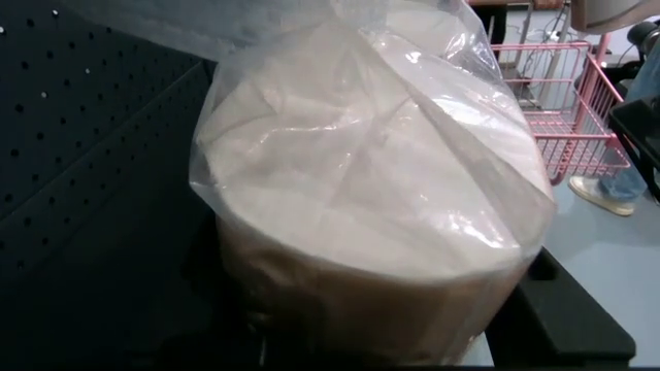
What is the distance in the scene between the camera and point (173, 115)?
0.460 m

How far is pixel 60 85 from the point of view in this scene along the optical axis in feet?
1.005

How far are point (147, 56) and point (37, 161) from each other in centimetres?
19.7

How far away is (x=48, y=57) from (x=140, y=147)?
0.123 metres

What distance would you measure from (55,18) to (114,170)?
14.8 centimetres

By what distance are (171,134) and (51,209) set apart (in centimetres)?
18.4

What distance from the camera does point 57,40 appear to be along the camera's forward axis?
1.002ft

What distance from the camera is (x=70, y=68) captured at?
1.034 ft

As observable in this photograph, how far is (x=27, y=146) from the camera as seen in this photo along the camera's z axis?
279 millimetres

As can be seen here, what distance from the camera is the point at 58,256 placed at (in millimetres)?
302

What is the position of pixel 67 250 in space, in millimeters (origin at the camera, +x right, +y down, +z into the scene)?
(-237, 54, 307)

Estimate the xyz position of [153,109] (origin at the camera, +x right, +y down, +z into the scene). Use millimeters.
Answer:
(-218, -103, 421)

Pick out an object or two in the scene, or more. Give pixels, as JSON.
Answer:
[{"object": "pink cart", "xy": [562, 103]}]

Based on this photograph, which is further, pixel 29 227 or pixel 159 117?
pixel 159 117

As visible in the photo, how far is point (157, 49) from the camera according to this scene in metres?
0.436

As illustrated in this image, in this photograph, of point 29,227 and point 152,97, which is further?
point 152,97

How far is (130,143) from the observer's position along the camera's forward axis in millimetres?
383
